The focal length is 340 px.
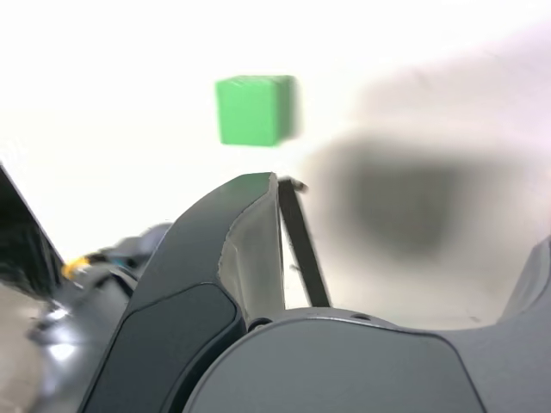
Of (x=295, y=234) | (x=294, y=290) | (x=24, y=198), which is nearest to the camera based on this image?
(x=295, y=234)

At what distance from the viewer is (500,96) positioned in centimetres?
19.8

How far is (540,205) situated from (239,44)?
0.745ft

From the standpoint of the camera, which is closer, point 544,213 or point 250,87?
point 250,87

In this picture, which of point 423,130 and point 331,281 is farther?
point 331,281

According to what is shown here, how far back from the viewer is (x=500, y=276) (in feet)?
0.828

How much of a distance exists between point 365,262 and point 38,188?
0.328m

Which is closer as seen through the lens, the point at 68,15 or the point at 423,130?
the point at 423,130

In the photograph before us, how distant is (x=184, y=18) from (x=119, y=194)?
0.555 feet

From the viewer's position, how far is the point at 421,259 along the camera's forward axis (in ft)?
0.864

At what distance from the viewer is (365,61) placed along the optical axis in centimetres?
20.9

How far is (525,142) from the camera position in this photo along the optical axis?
0.206 m

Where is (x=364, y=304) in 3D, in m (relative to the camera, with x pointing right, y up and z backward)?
(0.082, -0.087, -0.299)

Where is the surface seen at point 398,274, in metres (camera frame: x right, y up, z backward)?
(0.103, -0.056, -0.276)

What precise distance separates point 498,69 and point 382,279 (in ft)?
0.560

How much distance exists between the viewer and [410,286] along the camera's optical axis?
278mm

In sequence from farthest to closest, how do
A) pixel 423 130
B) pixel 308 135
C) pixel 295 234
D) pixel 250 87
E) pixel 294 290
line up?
pixel 294 290 > pixel 295 234 > pixel 308 135 > pixel 423 130 > pixel 250 87

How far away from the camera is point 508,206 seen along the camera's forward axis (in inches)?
8.93

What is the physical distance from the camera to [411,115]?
217 mm

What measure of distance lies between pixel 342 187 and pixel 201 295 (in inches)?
7.71

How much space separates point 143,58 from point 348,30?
0.485ft

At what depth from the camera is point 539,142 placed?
0.204m

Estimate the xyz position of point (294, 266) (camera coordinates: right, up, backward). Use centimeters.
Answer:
(2.0, -5.3, -30.0)
